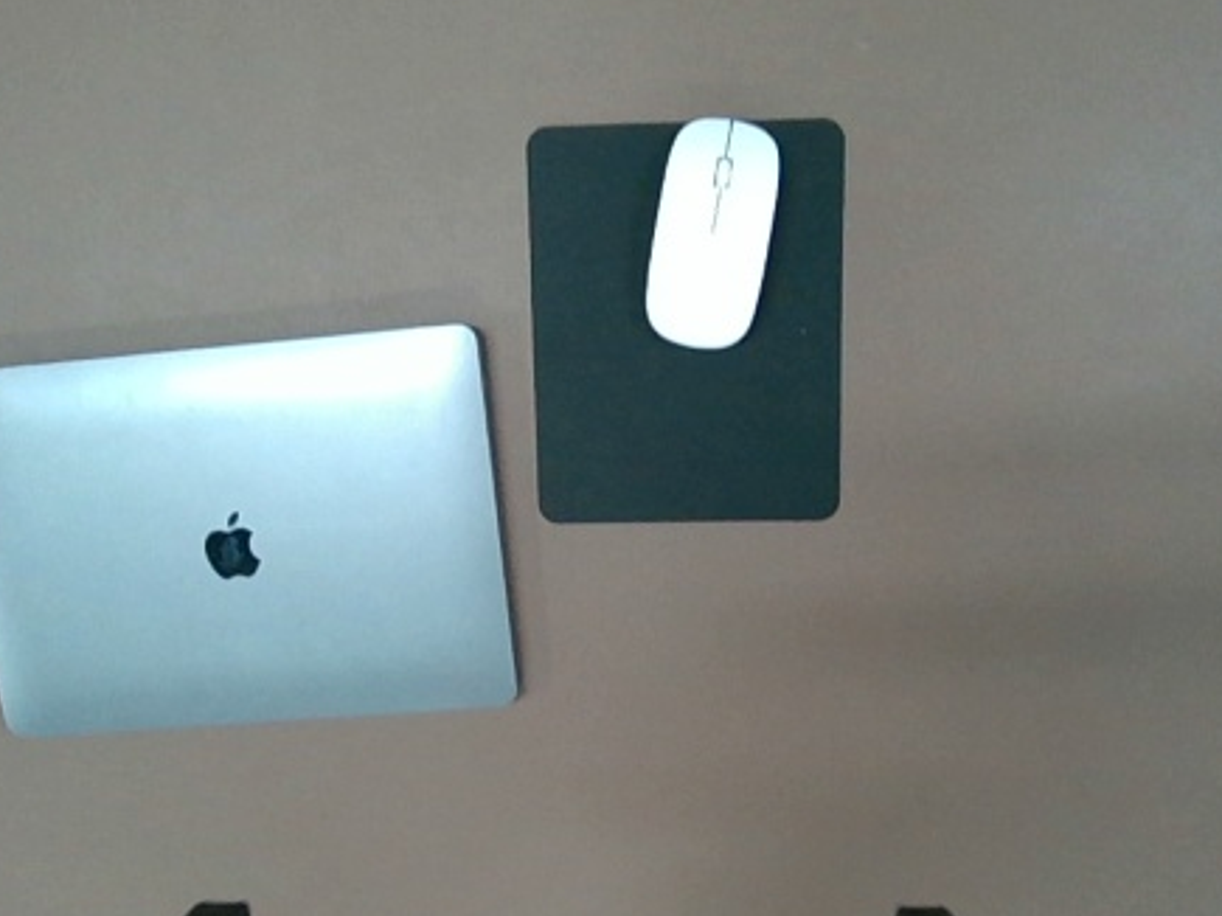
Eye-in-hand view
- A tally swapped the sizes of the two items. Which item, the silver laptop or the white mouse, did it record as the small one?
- The silver laptop
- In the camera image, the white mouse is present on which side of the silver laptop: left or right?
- Right
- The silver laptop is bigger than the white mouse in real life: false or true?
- True
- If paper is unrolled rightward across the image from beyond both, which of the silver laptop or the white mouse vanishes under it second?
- The white mouse
